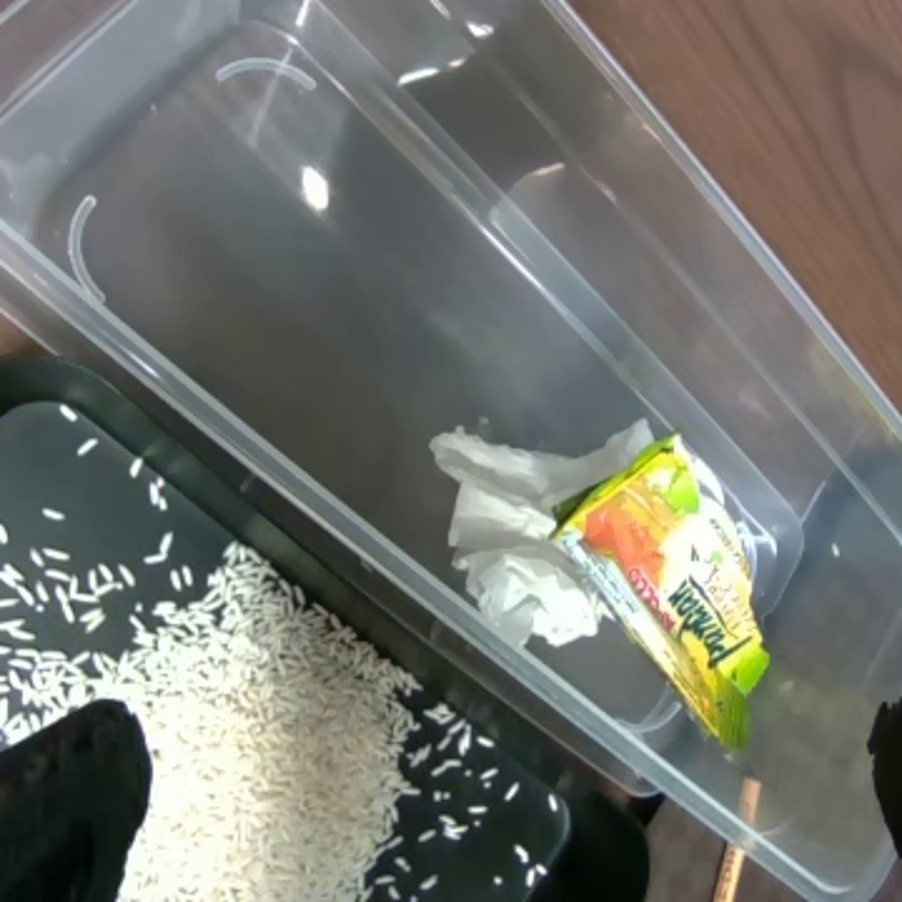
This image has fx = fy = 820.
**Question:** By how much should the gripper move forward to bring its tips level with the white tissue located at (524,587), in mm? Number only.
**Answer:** 146

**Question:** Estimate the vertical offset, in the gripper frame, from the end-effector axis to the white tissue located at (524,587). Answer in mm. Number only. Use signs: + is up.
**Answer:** -82

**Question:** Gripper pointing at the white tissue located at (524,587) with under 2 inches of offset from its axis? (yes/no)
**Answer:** No.

